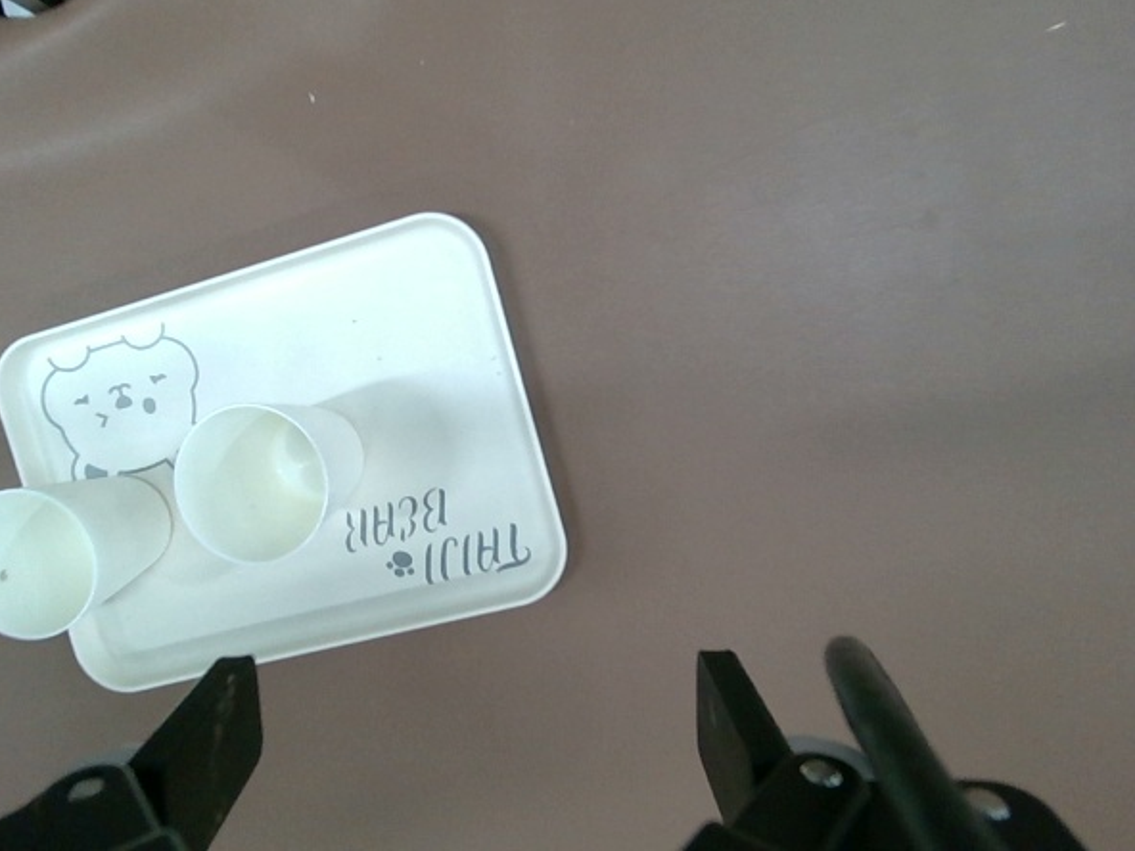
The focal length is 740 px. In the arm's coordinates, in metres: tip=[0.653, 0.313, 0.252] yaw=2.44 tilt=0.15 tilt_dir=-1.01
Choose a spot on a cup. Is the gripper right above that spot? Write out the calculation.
Cup: at (263, 468)
Going straight down, the gripper lands at: (569, 469)
Offset right in the picture ≈ -0.162 m
Offset up in the picture ≈ 0.004 m
Picture right, in the arm's axes = (cos(yaw), sin(yaw)) = (cos(2.44), sin(2.44)) = (-0.764, 0.645)
Picture up, in the arm's axes = (-sin(yaw), cos(yaw)) = (-0.645, -0.764)
Move = offset right × picture right + offset up × picture up = -0.162 × (-0.764, 0.645) + 0.004 × (-0.645, -0.764) = (0.121, -0.108) m
Target = tip + move = (0.653, 0.313) + (0.121, -0.108) = (0.774, 0.205) m
Length of the move = √(0.121² + (-0.108)²) = 0.162 m
Lined up (within 0.02 m)? 0.162 ≥ 0.02, so no
